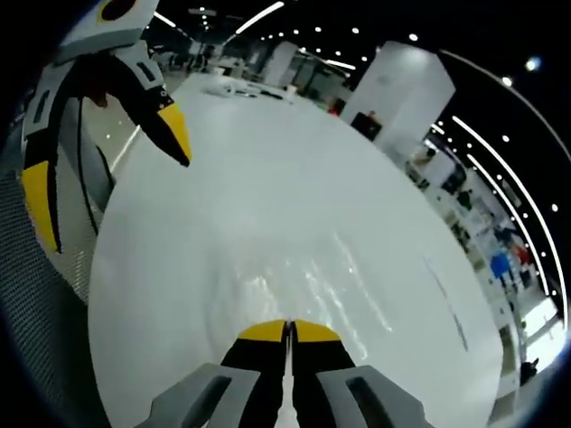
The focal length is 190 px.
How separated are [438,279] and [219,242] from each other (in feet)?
1.567

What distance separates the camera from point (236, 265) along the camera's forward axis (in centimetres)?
18.0

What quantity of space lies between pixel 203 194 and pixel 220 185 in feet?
0.106

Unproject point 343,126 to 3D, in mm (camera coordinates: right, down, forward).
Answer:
(363, -555, 1078)

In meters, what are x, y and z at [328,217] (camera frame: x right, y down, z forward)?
(0.069, 0.005, 0.302)

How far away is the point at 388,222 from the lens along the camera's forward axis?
1.289ft

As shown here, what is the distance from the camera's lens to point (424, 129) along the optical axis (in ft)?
7.348

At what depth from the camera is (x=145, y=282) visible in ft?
0.418

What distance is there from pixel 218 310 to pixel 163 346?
0.060 metres

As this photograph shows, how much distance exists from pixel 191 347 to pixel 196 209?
5.88 inches

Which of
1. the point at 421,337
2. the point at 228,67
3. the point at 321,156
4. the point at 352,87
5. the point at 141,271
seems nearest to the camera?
the point at 141,271

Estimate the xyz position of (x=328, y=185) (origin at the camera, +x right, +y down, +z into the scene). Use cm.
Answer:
(8.8, -5.9, 38.3)

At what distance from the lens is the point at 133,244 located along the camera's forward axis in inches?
5.64

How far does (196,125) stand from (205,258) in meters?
0.329

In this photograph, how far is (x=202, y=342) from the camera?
11.6cm

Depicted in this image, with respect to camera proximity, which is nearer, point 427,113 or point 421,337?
point 421,337

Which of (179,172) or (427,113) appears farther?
(427,113)

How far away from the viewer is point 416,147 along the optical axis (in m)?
2.086

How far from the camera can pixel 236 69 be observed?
3293 mm

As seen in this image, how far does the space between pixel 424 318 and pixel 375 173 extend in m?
0.515

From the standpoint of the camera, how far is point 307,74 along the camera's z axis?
4061 mm

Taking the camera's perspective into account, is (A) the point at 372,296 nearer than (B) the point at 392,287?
Yes

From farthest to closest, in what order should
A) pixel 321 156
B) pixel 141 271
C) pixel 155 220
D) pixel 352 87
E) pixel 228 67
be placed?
pixel 228 67 > pixel 352 87 > pixel 321 156 > pixel 155 220 > pixel 141 271
